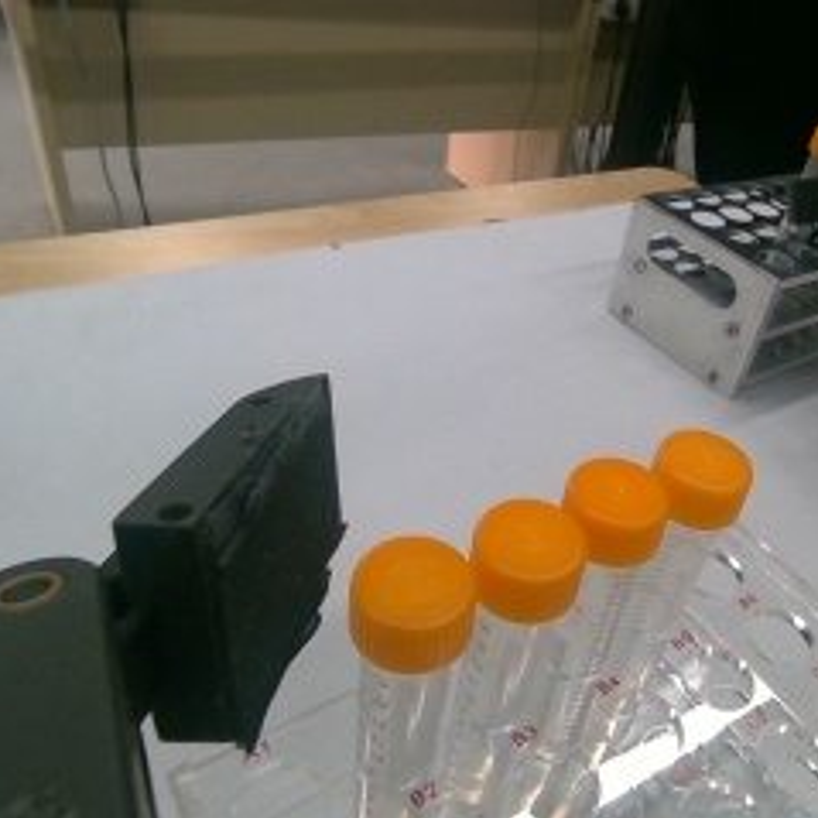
The orange cap at [409, 621] less wide than 4.8 centimeters?
=> Yes
